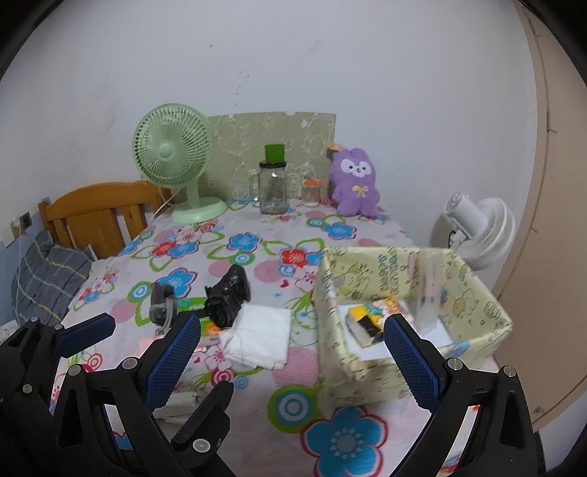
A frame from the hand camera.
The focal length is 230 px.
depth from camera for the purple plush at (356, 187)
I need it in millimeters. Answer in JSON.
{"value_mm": 575}
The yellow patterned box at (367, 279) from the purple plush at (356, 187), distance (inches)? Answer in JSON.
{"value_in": 14.7}
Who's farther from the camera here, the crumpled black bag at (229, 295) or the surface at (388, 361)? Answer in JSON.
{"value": "crumpled black bag at (229, 295)"}
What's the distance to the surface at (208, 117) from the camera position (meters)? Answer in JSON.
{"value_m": 0.581}
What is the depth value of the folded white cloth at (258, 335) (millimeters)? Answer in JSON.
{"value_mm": 239}
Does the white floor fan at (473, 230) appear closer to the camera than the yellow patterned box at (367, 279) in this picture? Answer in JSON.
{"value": false}
